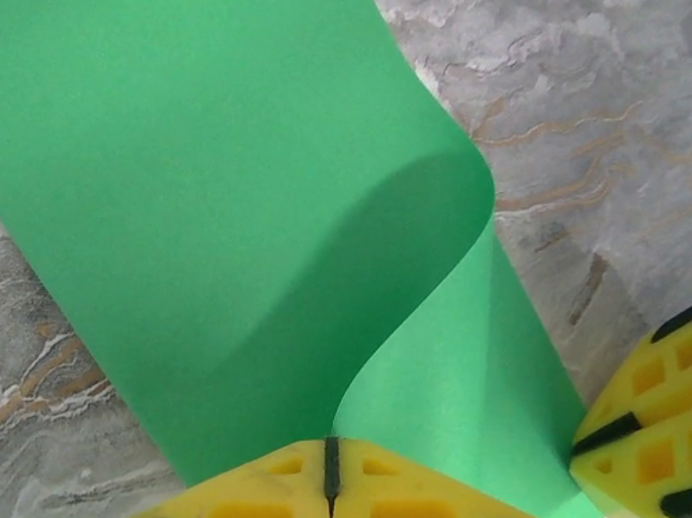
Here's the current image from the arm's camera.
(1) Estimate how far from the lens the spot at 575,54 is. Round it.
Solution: about 15 cm
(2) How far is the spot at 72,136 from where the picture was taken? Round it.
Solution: about 10 cm
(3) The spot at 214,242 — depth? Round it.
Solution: about 11 cm
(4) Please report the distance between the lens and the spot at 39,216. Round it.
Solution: about 10 cm
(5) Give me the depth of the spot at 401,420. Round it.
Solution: about 13 cm
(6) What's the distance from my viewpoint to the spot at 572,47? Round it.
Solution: about 15 cm
